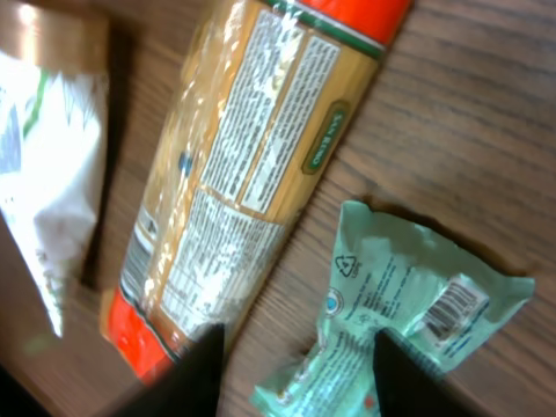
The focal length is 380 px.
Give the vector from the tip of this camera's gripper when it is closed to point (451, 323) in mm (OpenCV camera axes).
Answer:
(60, 9, 43)

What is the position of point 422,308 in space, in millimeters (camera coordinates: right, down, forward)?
(55, 38, 139)

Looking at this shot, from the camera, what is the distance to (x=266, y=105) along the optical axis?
0.473ft

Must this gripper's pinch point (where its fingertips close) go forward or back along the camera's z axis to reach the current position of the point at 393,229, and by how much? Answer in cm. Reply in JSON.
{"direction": "forward", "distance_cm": 5.7}

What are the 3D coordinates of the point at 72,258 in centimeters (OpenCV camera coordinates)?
(-13.5, 3.3, 25.5)

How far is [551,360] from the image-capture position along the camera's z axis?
0.15m

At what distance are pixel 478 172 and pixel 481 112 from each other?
0.02 meters

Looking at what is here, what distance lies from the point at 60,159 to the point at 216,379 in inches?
7.31

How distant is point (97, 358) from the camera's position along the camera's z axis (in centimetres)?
30.9

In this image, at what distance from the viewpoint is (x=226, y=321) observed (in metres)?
0.20

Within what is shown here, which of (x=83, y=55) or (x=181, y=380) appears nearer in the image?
(x=181, y=380)

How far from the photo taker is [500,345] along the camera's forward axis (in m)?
0.16

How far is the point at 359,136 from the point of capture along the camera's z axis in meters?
0.17

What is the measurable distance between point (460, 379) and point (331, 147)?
12.4 centimetres

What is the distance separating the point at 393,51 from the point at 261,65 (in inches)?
2.23

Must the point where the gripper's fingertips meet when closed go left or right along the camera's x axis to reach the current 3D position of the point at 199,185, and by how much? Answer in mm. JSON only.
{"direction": "left", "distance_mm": 40}

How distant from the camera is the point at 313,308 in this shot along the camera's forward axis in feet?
0.66

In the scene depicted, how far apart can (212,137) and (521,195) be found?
0.415 ft

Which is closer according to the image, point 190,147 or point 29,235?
point 190,147

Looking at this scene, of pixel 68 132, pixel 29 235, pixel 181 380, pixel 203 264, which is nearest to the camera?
pixel 181 380

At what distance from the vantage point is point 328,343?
15.5cm

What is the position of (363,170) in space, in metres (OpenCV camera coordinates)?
(0.039, -0.017, 0.170)

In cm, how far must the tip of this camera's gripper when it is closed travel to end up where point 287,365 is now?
13.6

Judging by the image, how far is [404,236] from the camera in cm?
14.9

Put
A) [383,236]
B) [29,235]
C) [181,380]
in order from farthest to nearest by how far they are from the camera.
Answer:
[29,235] → [383,236] → [181,380]

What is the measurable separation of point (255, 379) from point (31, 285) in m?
0.22

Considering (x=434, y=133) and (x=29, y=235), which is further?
(x=29, y=235)
